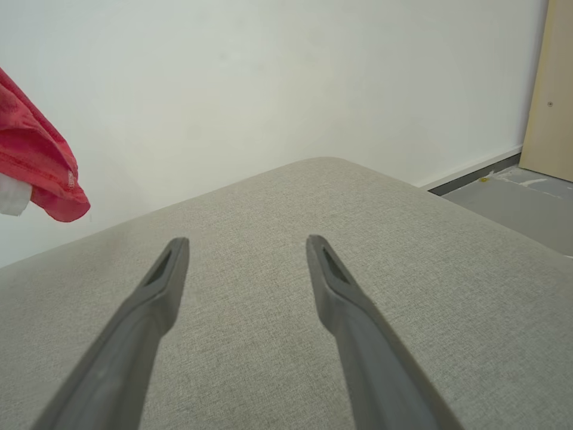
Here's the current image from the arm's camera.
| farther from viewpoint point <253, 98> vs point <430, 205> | point <253, 98> |
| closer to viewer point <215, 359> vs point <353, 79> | point <215, 359> |
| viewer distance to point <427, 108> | 800 mm |
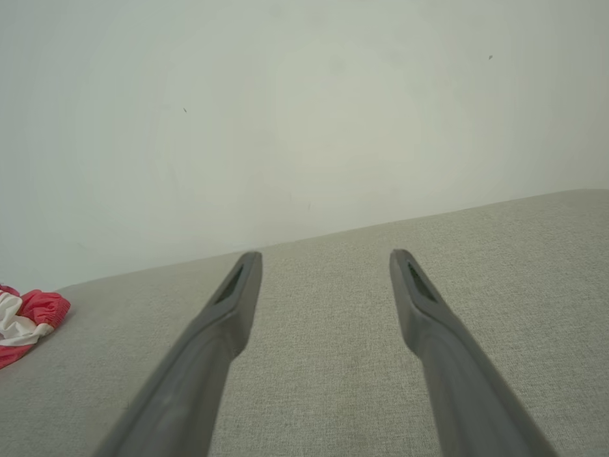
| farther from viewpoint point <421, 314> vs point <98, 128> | point <98, 128> |
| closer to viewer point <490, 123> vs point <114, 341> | point <114, 341> |
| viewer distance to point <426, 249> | 364 mm |
